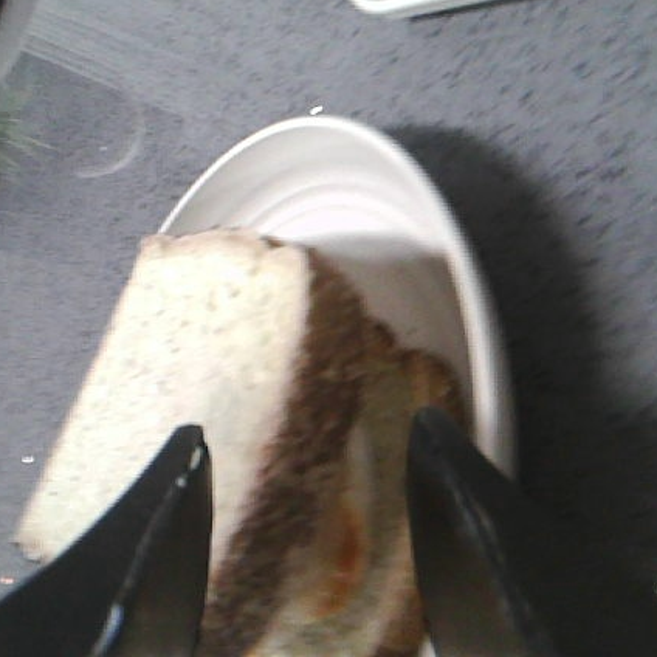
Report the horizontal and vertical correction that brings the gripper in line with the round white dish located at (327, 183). 4 mm right, 13 mm up
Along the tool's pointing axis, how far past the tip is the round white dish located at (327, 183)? Roughly 129 mm
